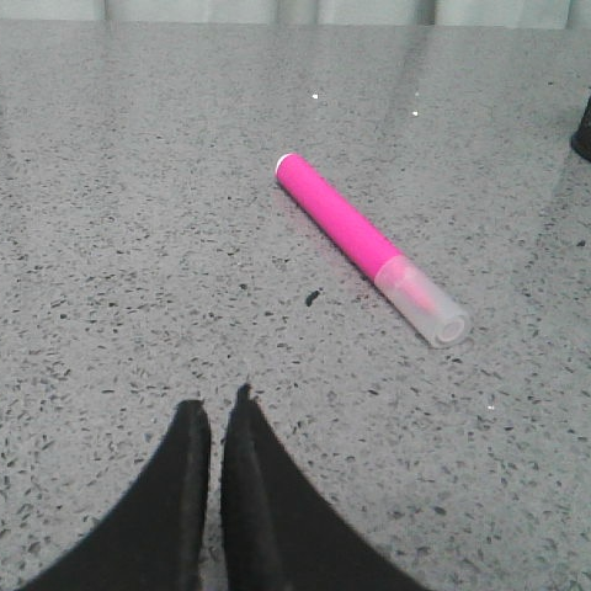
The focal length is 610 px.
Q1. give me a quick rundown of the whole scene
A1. A bright pink pen with a translucent cap lies diagonally on a speckled grey surface. Dark gripper tips poke in from the bottom, and part of a black object shows at the right edge. A pale strip runs along the back.

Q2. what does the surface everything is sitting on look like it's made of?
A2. It looks like speckled grey stone, probably granite or something similar.

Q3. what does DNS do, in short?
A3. translates domain names to IP addresses

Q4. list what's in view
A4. pink pen, speckled grey surface, dark gripper tips, partial black object at right edge, pale strip at the back

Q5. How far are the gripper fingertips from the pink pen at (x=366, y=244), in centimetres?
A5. about 14.0 cm

